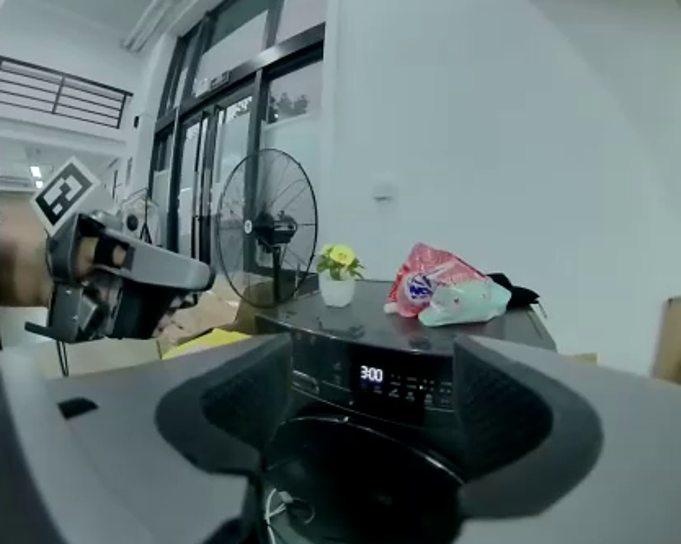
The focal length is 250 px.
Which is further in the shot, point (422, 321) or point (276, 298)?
point (276, 298)

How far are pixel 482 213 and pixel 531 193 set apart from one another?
0.23 metres

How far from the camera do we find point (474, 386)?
7.9cm

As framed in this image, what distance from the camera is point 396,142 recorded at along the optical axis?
1.08 metres

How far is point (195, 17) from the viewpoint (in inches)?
94.29

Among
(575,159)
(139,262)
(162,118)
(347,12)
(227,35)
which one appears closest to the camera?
(139,262)

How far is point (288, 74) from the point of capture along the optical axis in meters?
1.75

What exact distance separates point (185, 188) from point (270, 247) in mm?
2317

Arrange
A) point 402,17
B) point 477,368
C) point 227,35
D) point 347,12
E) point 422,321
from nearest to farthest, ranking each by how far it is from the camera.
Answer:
point 477,368
point 422,321
point 402,17
point 347,12
point 227,35

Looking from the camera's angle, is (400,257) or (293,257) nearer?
(400,257)

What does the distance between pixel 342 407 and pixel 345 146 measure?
1214mm

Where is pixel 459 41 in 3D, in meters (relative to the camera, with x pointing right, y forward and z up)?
(0.580, 0.804, 1.124)

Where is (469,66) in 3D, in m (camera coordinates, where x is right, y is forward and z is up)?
(0.606, 0.817, 0.959)

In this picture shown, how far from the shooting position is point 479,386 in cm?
7.6

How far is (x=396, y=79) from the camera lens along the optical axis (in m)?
1.01

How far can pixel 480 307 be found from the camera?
16.61 inches

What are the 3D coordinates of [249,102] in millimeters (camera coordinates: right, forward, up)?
(-951, 2017, 1619)

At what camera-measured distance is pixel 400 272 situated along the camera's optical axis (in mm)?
612

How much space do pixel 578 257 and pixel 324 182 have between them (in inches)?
51.09

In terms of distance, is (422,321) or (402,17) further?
(402,17)

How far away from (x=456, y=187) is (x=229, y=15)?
405.7cm

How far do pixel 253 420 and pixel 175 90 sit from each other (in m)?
4.80

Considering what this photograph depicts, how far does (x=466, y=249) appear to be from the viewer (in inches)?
39.48
